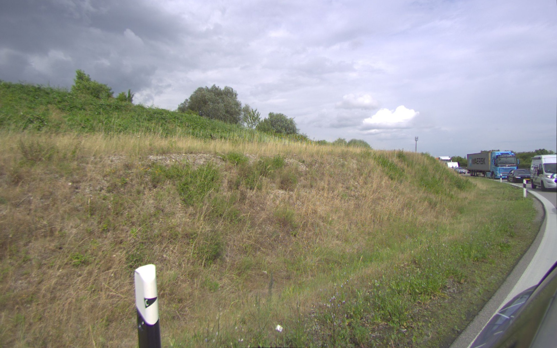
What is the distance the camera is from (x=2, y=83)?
16600 mm

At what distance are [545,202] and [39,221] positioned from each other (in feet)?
62.3

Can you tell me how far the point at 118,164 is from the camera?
6.26 meters

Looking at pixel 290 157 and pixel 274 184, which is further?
pixel 290 157

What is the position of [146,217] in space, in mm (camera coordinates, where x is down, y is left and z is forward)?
(836, 2358, 5284)

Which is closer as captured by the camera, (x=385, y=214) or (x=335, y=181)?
(x=385, y=214)

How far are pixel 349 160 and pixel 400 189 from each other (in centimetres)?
242

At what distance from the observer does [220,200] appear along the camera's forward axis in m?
6.37

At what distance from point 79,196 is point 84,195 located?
0.59ft

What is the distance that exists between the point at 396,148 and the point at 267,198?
20.4 metres

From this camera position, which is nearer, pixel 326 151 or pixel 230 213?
pixel 230 213

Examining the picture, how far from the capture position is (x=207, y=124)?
82.9 ft

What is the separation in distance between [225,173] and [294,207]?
2.00m

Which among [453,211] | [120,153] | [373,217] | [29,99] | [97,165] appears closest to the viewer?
[97,165]

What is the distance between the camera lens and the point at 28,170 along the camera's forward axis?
17.2ft

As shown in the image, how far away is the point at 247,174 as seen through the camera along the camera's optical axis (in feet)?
25.6

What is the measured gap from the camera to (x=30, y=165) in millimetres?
5315

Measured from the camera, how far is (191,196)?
6.21 meters

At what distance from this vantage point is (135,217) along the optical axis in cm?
515

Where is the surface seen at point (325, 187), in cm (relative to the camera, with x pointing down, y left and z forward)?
(52, -167, 946)

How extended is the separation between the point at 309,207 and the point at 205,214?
3.03 m

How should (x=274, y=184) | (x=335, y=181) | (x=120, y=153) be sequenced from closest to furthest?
(x=120, y=153), (x=274, y=184), (x=335, y=181)

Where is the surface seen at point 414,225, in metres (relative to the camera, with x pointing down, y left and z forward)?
(1.68, -4.50, 9.25)
